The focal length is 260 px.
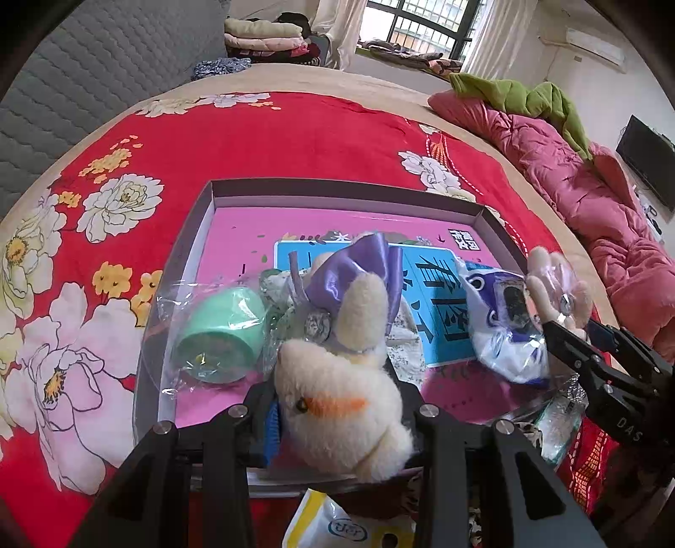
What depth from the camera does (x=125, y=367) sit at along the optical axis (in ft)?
0.358

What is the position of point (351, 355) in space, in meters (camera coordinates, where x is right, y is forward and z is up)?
(0.006, 0.091, -0.022)

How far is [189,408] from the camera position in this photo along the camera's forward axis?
11.0cm

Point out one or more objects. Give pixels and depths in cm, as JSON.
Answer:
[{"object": "purple-bowed rabbit", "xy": [342, 405], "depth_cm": 7.3}, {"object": "pink-lined box", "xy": [485, 216], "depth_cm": 25.8}]

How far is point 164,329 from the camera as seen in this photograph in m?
0.116

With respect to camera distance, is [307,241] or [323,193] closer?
[307,241]

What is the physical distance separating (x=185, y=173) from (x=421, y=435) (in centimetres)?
30.2

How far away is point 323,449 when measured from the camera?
0.071 m

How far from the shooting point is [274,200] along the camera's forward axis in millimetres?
220

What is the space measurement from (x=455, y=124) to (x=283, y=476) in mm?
1086

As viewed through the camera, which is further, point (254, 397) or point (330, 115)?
point (330, 115)

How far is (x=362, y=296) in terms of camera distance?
0.088 metres

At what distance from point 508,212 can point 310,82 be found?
0.783 metres

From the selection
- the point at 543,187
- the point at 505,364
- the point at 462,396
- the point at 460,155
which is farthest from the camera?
the point at 543,187

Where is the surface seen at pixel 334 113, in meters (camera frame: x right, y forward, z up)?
(-0.001, 0.395, 0.336)

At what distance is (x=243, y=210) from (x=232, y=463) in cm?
20.6

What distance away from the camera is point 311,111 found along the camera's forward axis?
1.254ft

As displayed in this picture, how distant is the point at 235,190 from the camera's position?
206 millimetres
